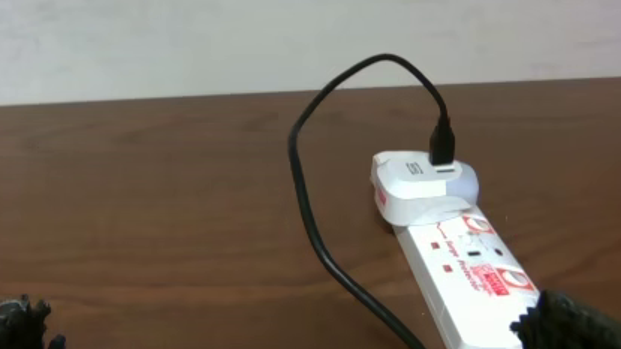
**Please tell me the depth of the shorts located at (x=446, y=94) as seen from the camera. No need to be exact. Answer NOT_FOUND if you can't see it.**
NOT_FOUND

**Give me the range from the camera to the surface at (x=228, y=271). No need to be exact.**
34 centimetres

